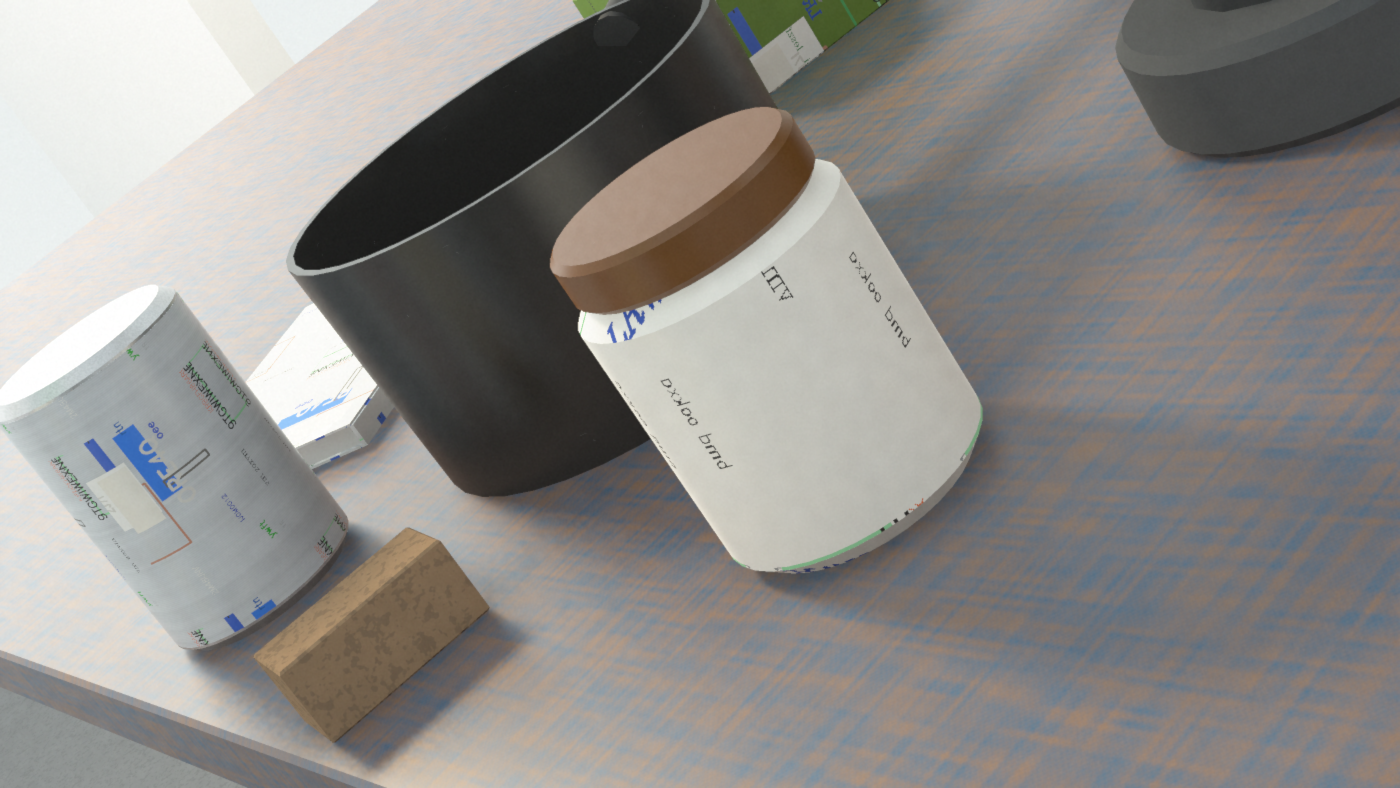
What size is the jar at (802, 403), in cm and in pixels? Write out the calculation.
Real size ≈ 11.7 cm
Opposite edges: (650, 155), (886, 541)
Size in pixels = √((886 − 650)² + (541 − 155)²) = 452 px
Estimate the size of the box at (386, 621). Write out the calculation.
Real size ≈ 6.2 cm
Opposite edges: (290, 702), (456, 563)
Size in pixels = √((456 − 290)² + (702 − 563)²) = 217 px
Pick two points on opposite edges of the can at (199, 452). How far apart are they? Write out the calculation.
Real size ≈ 7.2 cm
Opposite edges: (89, 537), (262, 405)
Size in pixels = √((262 − 89)² + (537 − 405)²) = 218 px
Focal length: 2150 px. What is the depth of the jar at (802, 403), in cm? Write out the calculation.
Distance = focal length × real size / size in pixels = 2150 × 11.7 / 452 = 55.7 cm
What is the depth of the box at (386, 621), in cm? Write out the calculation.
Distance = focal length × real size / size in pixels = 2150 × 6.2 / 217 = 61.4 cm
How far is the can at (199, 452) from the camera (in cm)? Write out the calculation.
Distance = focal length × real size / size in pixels = 2150 × 7.2 / 218 = 71.0 cm
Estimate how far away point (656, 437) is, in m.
0.542
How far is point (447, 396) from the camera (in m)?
0.692
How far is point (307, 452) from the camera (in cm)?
85.4
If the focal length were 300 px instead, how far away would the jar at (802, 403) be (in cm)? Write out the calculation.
Distance = focal length × real size / size in pixels = 300 × 11.7 / 452 = 7.8 cm
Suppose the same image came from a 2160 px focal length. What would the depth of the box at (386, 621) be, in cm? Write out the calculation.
Distance = focal length × real size / size in pixels = 2160 × 6.2 / 217 = 61.7 cm
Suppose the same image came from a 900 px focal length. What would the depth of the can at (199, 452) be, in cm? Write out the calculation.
Distance = focal length × real size / size in pixels = 900 × 7.2 / 218 = 29.7 cm
